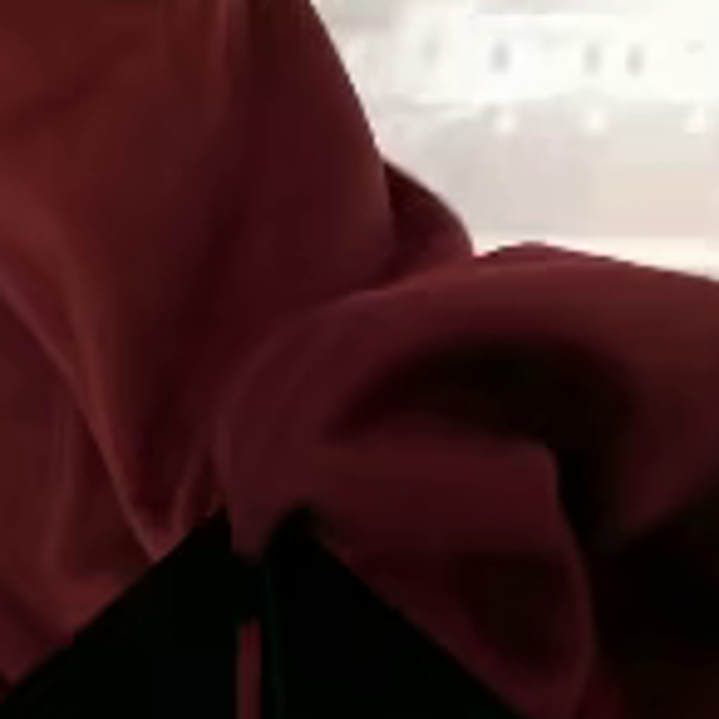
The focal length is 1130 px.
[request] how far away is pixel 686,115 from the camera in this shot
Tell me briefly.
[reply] Approximately 24.6 cm.
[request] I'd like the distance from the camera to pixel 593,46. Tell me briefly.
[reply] 25.5 cm.
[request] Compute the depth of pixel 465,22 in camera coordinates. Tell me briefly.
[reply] 26.9 cm from the camera.
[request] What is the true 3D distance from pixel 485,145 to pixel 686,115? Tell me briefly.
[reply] The distance is about 4.5 cm.
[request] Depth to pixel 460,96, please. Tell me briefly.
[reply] It's 27.1 cm away.
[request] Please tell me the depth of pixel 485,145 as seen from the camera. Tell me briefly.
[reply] About 26.8 cm.
